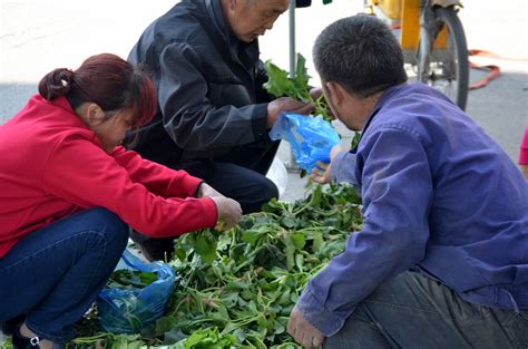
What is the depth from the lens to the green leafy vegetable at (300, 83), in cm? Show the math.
Edge pixels: (297, 53), (330, 122)
Actual span across the line of sight ≈ 30.7 cm
Span in pixels = sqrt((330 - 297)^2 + (122 - 53)^2) = 76 px
Focal length ≈ 780 px
Distance from the camera = focal length * actual span / span in pixels = 780 * 30.7 / 76 = 315.1 cm
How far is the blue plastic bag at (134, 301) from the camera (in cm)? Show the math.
Edge pixels: (149, 262), (118, 333)
Actual span across the line of sight ≈ 25.2 cm
Span in pixels = sqrt((149 - 118)^2 + (333 - 262)^2) = 77 px
Distance from the camera = focal length * actual span / span in pixels = 780 * 25.2 / 77 = 255.3 cm
